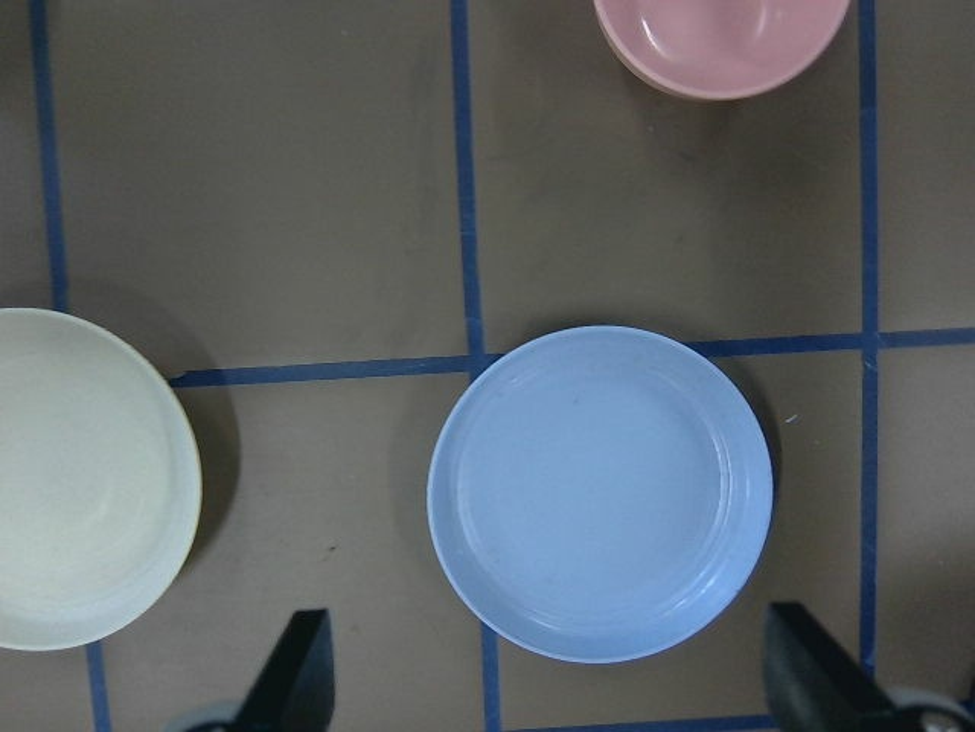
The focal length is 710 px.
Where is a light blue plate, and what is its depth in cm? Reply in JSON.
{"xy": [597, 491], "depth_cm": 43.2}
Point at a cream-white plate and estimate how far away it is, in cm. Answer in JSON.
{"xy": [84, 482], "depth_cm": 42.5}
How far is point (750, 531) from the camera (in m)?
0.421
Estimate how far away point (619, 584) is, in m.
0.437
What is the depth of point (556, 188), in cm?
41.9
